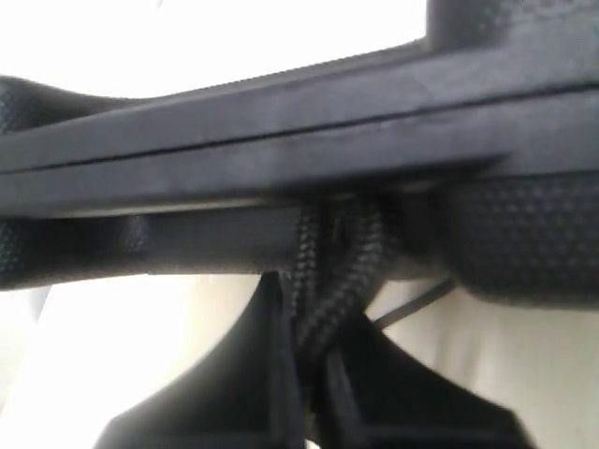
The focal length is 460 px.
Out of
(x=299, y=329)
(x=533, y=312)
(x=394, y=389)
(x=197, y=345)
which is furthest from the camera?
(x=197, y=345)

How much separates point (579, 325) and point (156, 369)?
0.856 feet

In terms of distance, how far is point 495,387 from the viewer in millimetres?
234

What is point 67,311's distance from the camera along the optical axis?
37.6 centimetres

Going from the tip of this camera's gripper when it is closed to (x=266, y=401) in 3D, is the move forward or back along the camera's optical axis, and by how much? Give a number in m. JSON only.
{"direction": "back", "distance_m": 0.059}

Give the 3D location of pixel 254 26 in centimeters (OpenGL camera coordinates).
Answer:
(-3.7, 15.1, -39.6)

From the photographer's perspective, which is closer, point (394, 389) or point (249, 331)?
point (394, 389)

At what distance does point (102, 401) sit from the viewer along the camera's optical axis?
33.3cm

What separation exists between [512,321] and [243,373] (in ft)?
0.69

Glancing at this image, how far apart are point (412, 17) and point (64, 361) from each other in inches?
14.48

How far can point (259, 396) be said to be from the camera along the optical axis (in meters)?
0.06

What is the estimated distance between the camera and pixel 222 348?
8.1 centimetres

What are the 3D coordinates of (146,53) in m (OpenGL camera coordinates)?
(-0.145, 0.144, -0.445)

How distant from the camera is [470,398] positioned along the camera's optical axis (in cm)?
6.0

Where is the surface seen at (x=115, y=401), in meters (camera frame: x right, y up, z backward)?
(-0.129, -0.140, -0.329)

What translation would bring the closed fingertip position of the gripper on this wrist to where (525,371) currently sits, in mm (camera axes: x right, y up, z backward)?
(111, -52, -112)

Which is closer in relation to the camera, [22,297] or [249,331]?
[249,331]

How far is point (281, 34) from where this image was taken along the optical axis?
1.247ft

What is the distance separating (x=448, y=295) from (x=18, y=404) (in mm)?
339

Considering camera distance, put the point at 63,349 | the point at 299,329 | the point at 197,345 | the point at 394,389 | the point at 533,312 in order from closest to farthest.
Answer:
the point at 394,389 < the point at 299,329 < the point at 533,312 < the point at 197,345 < the point at 63,349

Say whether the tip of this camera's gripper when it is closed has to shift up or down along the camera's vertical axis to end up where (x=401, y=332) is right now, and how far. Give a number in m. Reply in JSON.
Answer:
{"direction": "down", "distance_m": 0.041}

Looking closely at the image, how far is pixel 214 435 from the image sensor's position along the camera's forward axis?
5.1 centimetres

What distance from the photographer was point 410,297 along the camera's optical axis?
0.27 metres

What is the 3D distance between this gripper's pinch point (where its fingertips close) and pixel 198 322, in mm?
220

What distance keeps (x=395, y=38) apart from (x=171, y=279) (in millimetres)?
239

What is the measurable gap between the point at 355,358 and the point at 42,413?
36.8 centimetres
